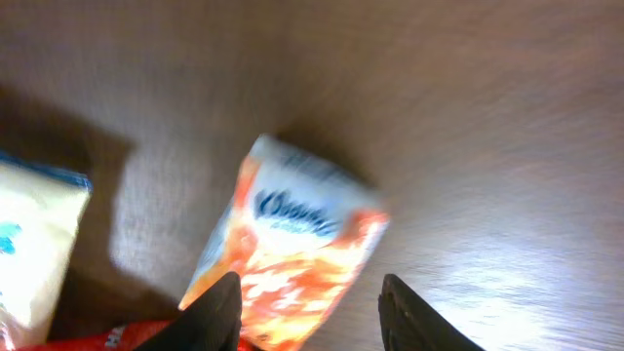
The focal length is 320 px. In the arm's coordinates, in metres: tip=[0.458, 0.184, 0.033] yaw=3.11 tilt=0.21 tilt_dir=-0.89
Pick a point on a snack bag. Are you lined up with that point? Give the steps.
Snack bag: pixel (297, 233)
Where the gripper would land: (314, 266)
Offset right in the picture ≈ -0.005 m
Offset up in the picture ≈ 0.013 m
Picture right, in the arm's axes = (cos(yaw), sin(yaw)) = (cos(3.11), sin(3.11)) = (-1.000, 0.032)
Picture up, in the arm's axes = (-sin(yaw), cos(yaw)) = (-0.032, -1.000)
Move = offset right × picture right + offset up × picture up = -0.005 × (-1.000, 0.032) + 0.013 × (-0.032, -1.000) = (0.005, -0.013) m
Goal = tip + move = (0.458, 0.184) + (0.005, -0.013) = (0.463, 0.171) m
Distance to move = √(0.005² + (-0.013)²) = 0.014 m
Lined up (within 0.02 m)? 0.014 < 0.02, so yes
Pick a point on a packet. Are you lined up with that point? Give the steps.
Packet: pixel (44, 191)
Where the gripper would land: (314, 266)
Offset right in the picture ≈ -0.111 m
Offset up in the picture ≈ 0.019 m
Picture right, in the arm's axes = (cos(yaw), sin(yaw)) = (cos(3.11), sin(3.11)) = (-1.000, 0.032)
Picture up, in the arm's axes = (-sin(yaw), cos(yaw)) = (-0.032, -1.000)
Move = offset right × picture right + offset up × picture up = -0.111 × (-1.000, 0.032) + 0.019 × (-0.032, -1.000) = (0.110, -0.023) m
Goal = tip + move = (0.458, 0.184) + (0.110, -0.023) = (0.568, 0.161) m
Distance to move = √(0.110² + (-0.023)²) = 0.112 m
Lined up (within 0.02 m)? 0.112 ≥ 0.02, so no
